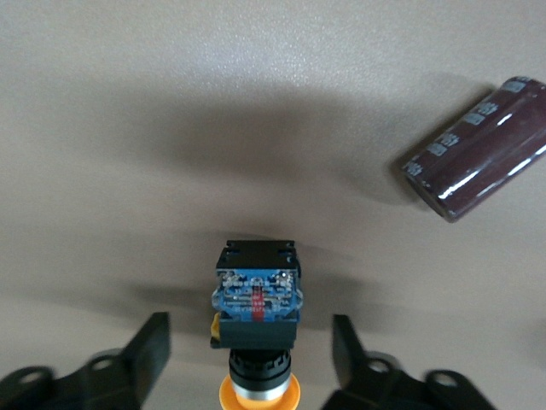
Seen from the camera, the yellow button seen at (256, 301) lies at a depth of 133 millimeters.
The distance of the yellow button seen at (256, 301) from pixel (413, 272) is about 78 millimeters.
The scene depth at the dark maroon capacitor seen at (477, 163) is 118 millimeters.
